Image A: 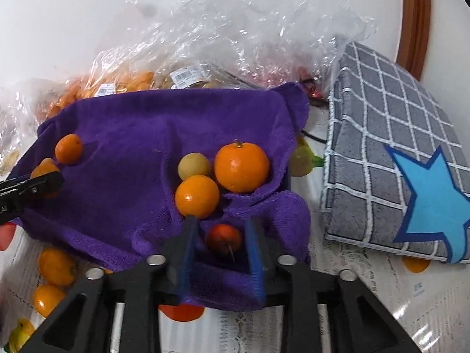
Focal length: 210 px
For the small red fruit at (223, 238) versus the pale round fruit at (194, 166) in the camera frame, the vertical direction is down.
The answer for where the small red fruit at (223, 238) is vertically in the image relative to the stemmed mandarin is down.
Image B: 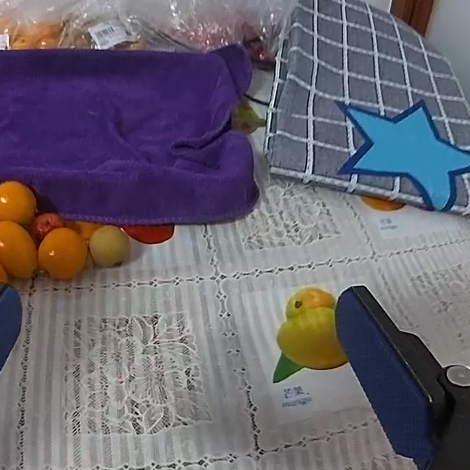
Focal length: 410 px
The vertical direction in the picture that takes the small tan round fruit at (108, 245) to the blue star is up.
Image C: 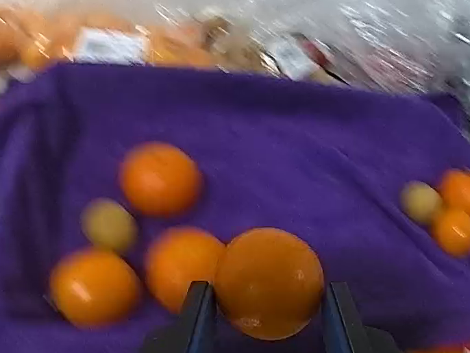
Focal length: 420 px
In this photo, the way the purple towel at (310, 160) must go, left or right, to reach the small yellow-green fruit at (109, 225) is left.
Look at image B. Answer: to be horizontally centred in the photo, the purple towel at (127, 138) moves right.
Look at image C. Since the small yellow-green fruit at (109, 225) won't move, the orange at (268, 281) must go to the left in the image to meet it.
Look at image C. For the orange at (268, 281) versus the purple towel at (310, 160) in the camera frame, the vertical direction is down.
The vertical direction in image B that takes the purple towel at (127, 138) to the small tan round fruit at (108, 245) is down.
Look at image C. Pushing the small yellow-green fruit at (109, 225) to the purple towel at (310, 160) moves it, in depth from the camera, farther
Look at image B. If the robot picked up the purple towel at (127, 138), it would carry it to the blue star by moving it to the right in the frame.
